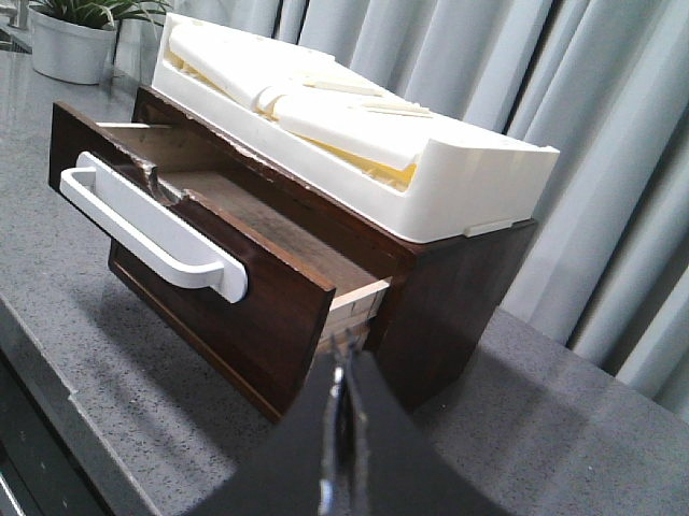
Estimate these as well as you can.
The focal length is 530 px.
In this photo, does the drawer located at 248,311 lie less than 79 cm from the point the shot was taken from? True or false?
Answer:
True
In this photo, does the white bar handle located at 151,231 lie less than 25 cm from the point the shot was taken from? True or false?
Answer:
False
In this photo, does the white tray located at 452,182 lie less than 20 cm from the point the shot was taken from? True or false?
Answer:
False
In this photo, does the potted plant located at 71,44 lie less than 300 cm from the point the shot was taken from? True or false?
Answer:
True
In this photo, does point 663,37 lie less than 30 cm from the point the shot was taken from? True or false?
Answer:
False
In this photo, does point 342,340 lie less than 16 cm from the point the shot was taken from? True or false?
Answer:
False
